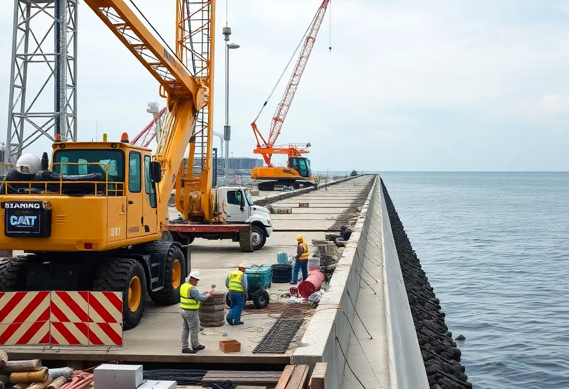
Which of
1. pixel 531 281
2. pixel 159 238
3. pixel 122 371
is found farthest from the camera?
pixel 531 281

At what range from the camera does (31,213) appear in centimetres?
1133

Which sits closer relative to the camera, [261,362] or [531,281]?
[261,362]

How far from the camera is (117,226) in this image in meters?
12.1

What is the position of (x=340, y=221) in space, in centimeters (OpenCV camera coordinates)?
(291, 138, 3342)

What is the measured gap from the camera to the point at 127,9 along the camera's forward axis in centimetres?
1612

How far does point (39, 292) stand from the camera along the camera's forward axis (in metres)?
11.1

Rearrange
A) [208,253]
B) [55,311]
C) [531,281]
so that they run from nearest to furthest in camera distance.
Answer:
[55,311], [208,253], [531,281]

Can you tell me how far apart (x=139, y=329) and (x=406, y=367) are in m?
5.34

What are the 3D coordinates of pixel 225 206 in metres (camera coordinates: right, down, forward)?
(-2.23, 0.47, 24.76)

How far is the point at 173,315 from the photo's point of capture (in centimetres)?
1361

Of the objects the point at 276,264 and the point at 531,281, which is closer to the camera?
the point at 276,264

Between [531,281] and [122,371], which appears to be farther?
[531,281]

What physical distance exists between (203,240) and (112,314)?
1753cm

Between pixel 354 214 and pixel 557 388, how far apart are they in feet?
59.4

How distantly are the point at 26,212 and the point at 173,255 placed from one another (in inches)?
153

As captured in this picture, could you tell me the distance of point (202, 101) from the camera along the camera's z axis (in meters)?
21.0

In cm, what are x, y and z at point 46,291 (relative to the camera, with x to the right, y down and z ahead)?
(-414, 169, 1136)

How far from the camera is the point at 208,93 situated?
25463 mm

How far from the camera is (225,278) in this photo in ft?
58.8

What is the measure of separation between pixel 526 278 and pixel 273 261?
23.6 m

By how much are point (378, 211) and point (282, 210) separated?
21.2ft

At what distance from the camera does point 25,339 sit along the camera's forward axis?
1119cm
